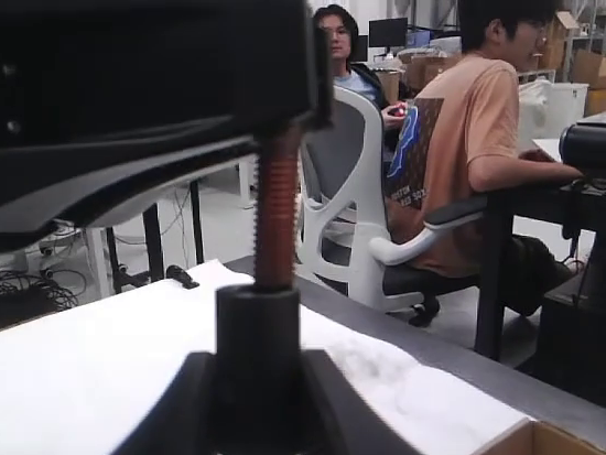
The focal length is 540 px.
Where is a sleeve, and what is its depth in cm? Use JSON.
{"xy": [256, 380], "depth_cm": 10.6}
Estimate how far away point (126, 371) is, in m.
0.623
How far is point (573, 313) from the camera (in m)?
1.487
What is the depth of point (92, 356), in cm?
65.8
